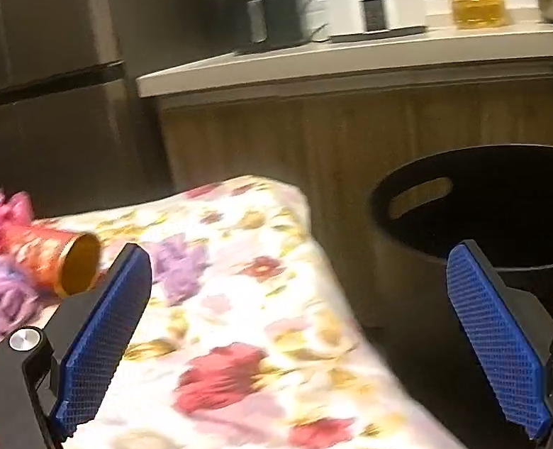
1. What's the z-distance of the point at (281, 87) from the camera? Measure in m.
0.912 metres.
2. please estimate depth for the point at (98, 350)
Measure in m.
0.085 metres.
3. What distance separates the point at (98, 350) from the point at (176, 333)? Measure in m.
0.264 metres.
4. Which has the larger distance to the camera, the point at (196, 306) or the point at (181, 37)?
The point at (181, 37).
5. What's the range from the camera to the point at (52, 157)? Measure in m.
1.060 metres.
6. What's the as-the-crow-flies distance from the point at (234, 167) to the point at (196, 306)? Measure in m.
0.699 metres.
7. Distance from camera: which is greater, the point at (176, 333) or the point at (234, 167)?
The point at (234, 167).
